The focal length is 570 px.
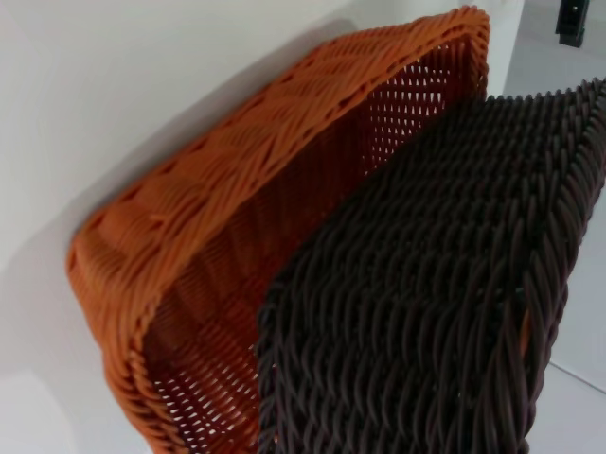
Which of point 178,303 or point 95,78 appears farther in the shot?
point 178,303

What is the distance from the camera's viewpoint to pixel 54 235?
0.886 feet

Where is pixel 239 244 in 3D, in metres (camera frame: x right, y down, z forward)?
(-0.045, 0.010, 0.365)

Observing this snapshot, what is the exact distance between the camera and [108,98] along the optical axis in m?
0.263

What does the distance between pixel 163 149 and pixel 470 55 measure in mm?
196

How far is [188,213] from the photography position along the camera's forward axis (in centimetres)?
22.0

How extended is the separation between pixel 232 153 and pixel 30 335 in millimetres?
137

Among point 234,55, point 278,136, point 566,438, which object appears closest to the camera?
point 278,136

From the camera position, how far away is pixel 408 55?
0.295 metres

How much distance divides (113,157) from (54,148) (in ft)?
0.100

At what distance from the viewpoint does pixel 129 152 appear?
0.284 metres

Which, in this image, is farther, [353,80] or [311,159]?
[311,159]

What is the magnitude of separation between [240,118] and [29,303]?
0.449 ft

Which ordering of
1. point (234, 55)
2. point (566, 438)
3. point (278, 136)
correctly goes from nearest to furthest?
point (278, 136), point (234, 55), point (566, 438)

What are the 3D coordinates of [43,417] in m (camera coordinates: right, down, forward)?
(-0.143, 0.102, 0.312)

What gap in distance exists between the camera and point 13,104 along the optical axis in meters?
0.231

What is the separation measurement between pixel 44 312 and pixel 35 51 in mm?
126

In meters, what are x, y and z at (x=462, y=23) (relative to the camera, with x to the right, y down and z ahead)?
(0.084, -0.113, 0.318)

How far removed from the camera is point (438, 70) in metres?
0.376

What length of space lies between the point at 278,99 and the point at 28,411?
209 millimetres

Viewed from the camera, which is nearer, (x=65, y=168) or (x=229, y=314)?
(x=65, y=168)

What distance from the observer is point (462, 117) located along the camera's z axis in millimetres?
356

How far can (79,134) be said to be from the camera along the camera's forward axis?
0.848 feet
